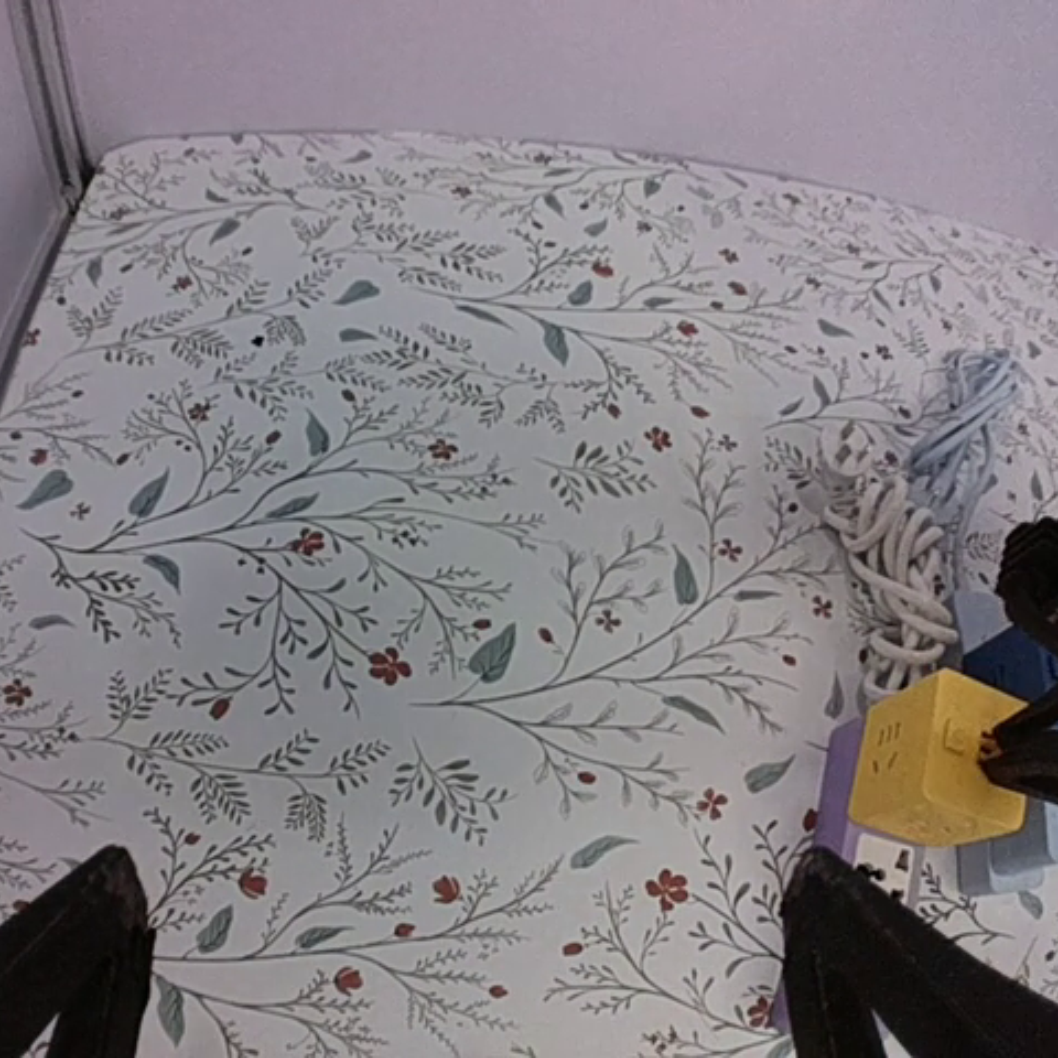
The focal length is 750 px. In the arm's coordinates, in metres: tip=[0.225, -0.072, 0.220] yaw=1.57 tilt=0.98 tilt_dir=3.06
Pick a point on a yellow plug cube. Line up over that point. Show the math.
Yellow plug cube: pixel (922, 792)
Where the gripper would land: (400, 918)
Gap right in the picture ≈ 0.196 m
Gap up in the picture ≈ 0.031 m
Picture right, in the arm's axes = (cos(yaw), sin(yaw)) = (cos(1.57), sin(1.57)) = (0.001, 1.000)
Picture up, in the arm's axes = (-sin(yaw), cos(yaw)) = (-1.000, 0.001)
Move = gap right × picture right + gap up × picture up = 0.196 × (0.001, 1.000) + 0.031 × (-1.000, 0.001) = (-0.031, 0.196) m
Goal = tip + move = (0.225, -0.072) + (-0.031, 0.196) = (0.194, 0.124) m
Distance to move = √((-0.031)² + 0.196²) = 0.198 m
Already lined up (within 0.02 m)? 0.198 ≥ 0.02, so no
